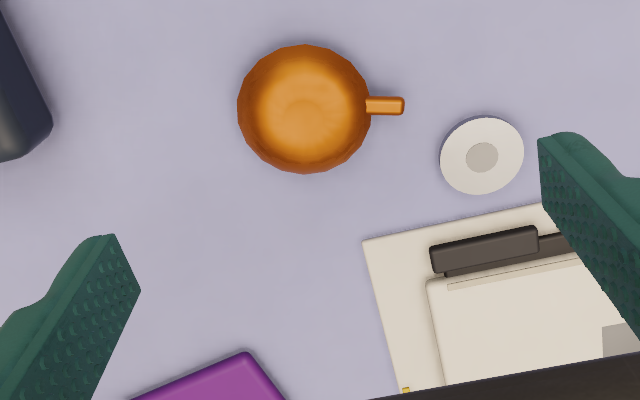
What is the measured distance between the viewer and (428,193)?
26.2 centimetres

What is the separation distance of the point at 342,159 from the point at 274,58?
5.0cm

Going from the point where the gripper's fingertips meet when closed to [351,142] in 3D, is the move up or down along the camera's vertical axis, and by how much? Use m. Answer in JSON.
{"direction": "up", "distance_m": 0.029}

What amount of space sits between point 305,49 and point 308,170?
0.165 feet

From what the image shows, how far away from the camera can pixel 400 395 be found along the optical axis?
0.064 meters

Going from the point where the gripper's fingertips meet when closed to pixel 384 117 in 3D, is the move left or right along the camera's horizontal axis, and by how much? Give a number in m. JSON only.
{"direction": "right", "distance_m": 0.026}

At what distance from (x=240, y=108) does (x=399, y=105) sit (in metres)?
0.064

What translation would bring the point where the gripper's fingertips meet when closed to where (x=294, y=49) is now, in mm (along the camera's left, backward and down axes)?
(11, -72, -64)

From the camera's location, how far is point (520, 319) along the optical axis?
28.3 cm

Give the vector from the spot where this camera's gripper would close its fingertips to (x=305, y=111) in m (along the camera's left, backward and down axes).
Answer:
(0.007, -0.077, -0.040)

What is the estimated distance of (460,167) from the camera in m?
0.252

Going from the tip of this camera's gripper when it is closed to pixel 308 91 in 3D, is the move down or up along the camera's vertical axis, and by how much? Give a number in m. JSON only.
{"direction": "up", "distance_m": 0.047}

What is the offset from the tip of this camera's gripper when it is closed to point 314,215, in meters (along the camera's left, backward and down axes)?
(0.004, -0.115, 0.002)

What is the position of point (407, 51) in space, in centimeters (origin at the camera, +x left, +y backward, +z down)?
(-3.5, -23.3, -6.0)

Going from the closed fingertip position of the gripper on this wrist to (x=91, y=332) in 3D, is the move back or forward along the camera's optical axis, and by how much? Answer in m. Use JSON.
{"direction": "back", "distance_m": 0.020}

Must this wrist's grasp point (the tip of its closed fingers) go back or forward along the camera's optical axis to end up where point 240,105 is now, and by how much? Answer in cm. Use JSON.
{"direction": "forward", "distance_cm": 8.1}

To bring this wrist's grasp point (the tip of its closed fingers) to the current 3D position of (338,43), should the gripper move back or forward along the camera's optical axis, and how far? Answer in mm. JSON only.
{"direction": "forward", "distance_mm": 79}

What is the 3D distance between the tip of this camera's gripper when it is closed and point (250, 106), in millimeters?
93

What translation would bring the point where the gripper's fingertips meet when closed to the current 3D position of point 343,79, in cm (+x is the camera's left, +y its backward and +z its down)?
(-0.8, -7.3, -5.2)

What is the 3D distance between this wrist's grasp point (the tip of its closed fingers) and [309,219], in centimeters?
11.6
